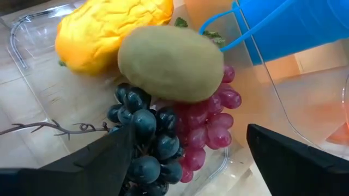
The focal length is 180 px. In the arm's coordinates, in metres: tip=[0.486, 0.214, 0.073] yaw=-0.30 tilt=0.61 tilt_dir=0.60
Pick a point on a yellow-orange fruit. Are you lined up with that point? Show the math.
Yellow-orange fruit: at (109, 30)
Where the gripper would land, going straight down: (179, 129)
Error right in the picture ≈ -0.050 m
Error up in the picture ≈ 0.070 m
Picture right, in the arm's axes = (cos(yaw), sin(yaw)) = (cos(-0.30), sin(-0.30)) = (0.955, -0.296)
Picture up, in the arm's axes = (-sin(yaw), cos(yaw)) = (0.296, 0.955)
Move = error right × picture right + error up × picture up = -0.050 × (0.955, -0.296) + 0.070 × (0.296, 0.955) = (-0.027, 0.082) m
Target = tip + move = (0.486, 0.214) + (-0.027, 0.082) = (0.459, 0.296) m
Length of the move = √((-0.027)² + 0.082²) = 0.086 m
Lined up (within 0.02 m)? 0.086 ≥ 0.02, so no
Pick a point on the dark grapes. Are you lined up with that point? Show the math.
Dark grapes: at (145, 142)
Where the gripper would land, going straight down: (179, 129)
Error right in the picture ≈ -0.026 m
Error up in the picture ≈ -0.008 m
Picture right, in the arm's axes = (cos(yaw), sin(yaw)) = (cos(-0.30), sin(-0.30)) = (0.955, -0.296)
Picture up, in the arm's axes = (-sin(yaw), cos(yaw)) = (0.296, 0.955)
Move = error right × picture right + error up × picture up = -0.026 × (0.955, -0.296) + (-0.008) × (0.296, 0.955) = (-0.027, 0.000) m
Target = tip + move = (0.486, 0.214) + (-0.027, 0.000) = (0.459, 0.214) m
Length of the move = √((-0.027)² + 0.000²) = 0.027 m
Lined up (within 0.02 m)? 0.027 ≥ 0.02, so no
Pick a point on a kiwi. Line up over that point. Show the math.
Kiwi: at (170, 62)
Where the gripper would land, going straight down: (179, 129)
Error right in the picture ≈ -0.016 m
Error up in the picture ≈ 0.041 m
Picture right, in the arm's axes = (cos(yaw), sin(yaw)) = (cos(-0.30), sin(-0.30)) = (0.955, -0.296)
Picture up, in the arm's axes = (-sin(yaw), cos(yaw)) = (0.296, 0.955)
Move = error right × picture right + error up × picture up = -0.016 × (0.955, -0.296) + 0.041 × (0.296, 0.955) = (-0.003, 0.044) m
Target = tip + move = (0.486, 0.214) + (-0.003, 0.044) = (0.483, 0.258) m
Length of the move = √((-0.003)² + 0.044²) = 0.044 m
Lined up before the move (within 0.02 m)? 0.044 ≥ 0.02, so no
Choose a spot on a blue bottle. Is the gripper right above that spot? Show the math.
Blue bottle: at (295, 27)
Where the gripper would land, going straight down: (179, 129)
Error right in the picture ≈ 0.071 m
Error up in the picture ≈ 0.071 m
Picture right, in the arm's axes = (cos(yaw), sin(yaw)) = (cos(-0.30), sin(-0.30)) = (0.955, -0.296)
Picture up, in the arm's axes = (-sin(yaw), cos(yaw)) = (0.296, 0.955)
Move = error right × picture right + error up × picture up = 0.071 × (0.955, -0.296) + 0.071 × (0.296, 0.955) = (0.089, 0.047) m
Target = tip + move = (0.486, 0.214) + (0.089, 0.047) = (0.575, 0.261) m
Length of the move = √(0.089² + 0.047²) = 0.101 m
Lined up (within 0.02 m)? 0.101 ≥ 0.02, so no
